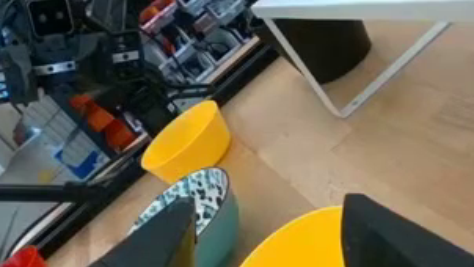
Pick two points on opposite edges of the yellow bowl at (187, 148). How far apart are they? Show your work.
True span: about 11.6 cm
Edge pixels: (143, 165), (225, 125)
Span in the image = sqrt((225 - 143)^2 + (165 - 125)^2) = 91 px
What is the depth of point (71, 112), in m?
2.892
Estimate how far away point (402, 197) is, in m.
0.347
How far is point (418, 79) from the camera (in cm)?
45.2
